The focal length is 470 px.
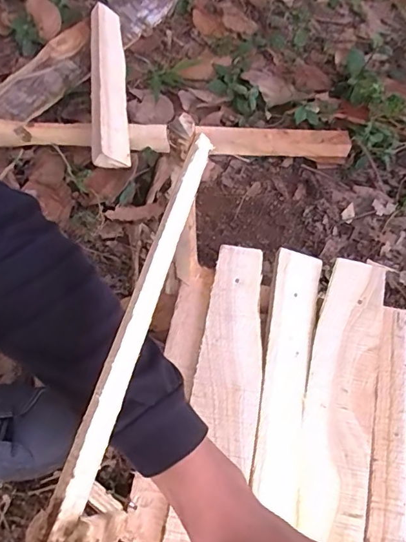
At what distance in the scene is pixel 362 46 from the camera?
2.762 feet

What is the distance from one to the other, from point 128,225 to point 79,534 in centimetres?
47.4

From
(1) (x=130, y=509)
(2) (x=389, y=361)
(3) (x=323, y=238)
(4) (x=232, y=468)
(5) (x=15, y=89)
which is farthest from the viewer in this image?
(5) (x=15, y=89)

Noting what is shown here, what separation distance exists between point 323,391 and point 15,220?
335mm

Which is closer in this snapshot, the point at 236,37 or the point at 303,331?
the point at 303,331

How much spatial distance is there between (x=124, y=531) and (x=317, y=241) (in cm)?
43.7

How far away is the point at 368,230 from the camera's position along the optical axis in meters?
0.666

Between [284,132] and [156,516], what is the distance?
21.81 inches

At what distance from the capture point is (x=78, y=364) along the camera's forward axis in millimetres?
295

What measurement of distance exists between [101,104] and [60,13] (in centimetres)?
28.6

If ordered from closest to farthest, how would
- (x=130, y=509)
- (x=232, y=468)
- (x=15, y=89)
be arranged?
(x=232, y=468) < (x=130, y=509) < (x=15, y=89)

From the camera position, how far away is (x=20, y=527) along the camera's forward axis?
0.492 m

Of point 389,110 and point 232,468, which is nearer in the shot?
point 232,468

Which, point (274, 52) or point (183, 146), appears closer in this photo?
point (183, 146)

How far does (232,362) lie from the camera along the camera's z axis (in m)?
0.479

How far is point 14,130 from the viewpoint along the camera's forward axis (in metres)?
0.683

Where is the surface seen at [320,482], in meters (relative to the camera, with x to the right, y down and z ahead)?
(0.110, 0.197, 0.433)

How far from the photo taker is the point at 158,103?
76.5 centimetres

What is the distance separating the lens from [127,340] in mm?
267

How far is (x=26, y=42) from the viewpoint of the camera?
0.802 metres

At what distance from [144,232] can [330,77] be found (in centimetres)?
43.4

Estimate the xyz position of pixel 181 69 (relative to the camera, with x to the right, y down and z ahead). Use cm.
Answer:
(-3.8, -35.4, 81.8)

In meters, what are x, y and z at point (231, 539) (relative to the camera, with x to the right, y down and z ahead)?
(0.016, 0.147, 0.256)
